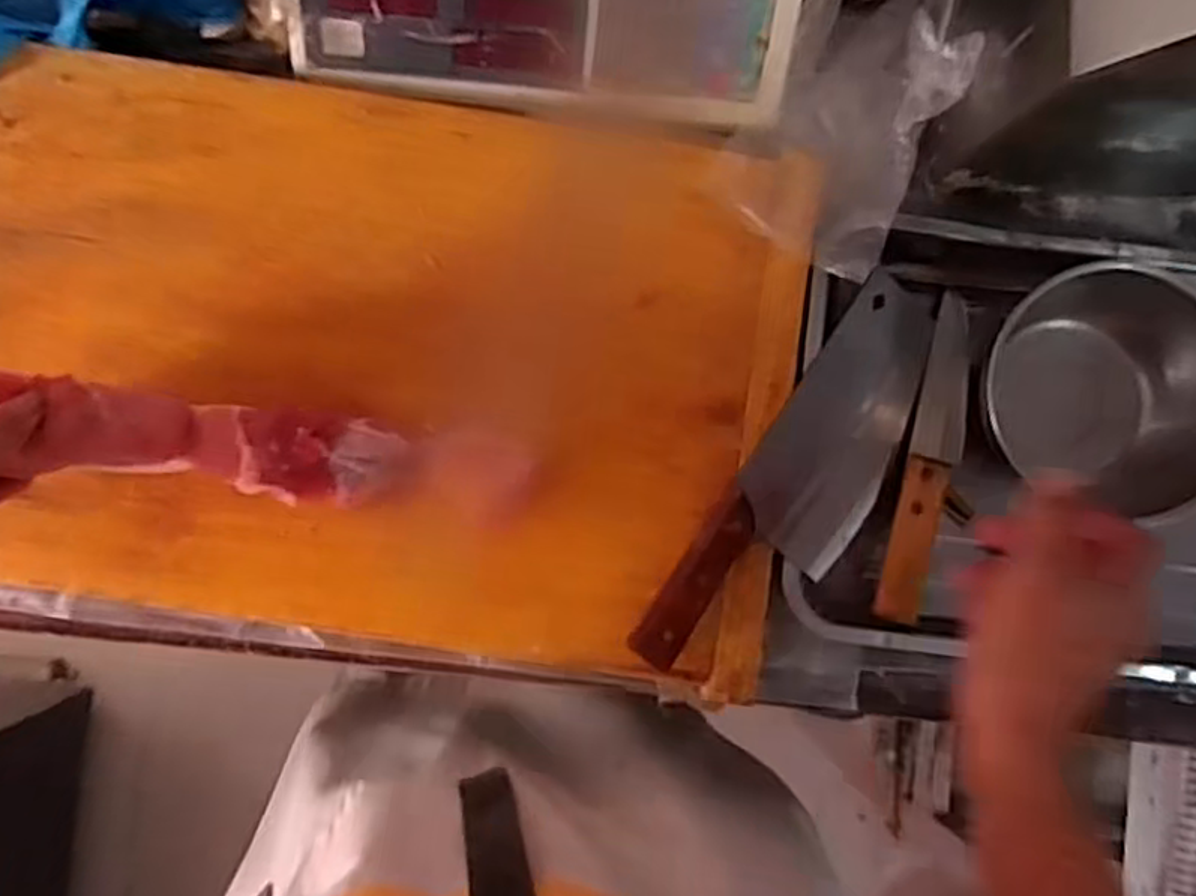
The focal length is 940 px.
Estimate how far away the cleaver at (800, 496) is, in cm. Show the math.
Edges: (916, 293), (662, 672)
True size ≈ 29.7 cm
Size in pixels = √((916 - 662)² + (672 - 293)²) = 456 px
Distance = focal length × true size / size in pixels = 940 × 29.7 / 456 = 61.2 cm
